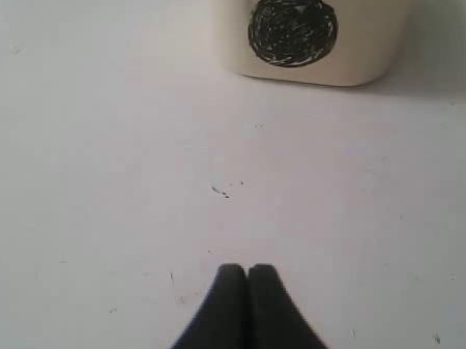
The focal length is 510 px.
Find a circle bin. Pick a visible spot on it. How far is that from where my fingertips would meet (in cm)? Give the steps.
Where the fingertips would meet: at (246, 301), depth ~ 12.0 cm
Circle bin: at (297, 18), depth ~ 37.3 cm
Forward = object depth - fingertip depth = 37.3 - 12.0 = 25.3 cm
Right of the fingertips ~ 4.1 cm
Down from the fingertips ~ -13.9 cm
Straight-line distance = sqrt(forward**2 + right**2 + down**2) = sqrt(25.3**2 + 4.1**2 + (-13.9)**2) = 29.2 cm
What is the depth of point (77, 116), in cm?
39.3
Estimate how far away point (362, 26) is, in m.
0.373
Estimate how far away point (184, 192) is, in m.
0.332
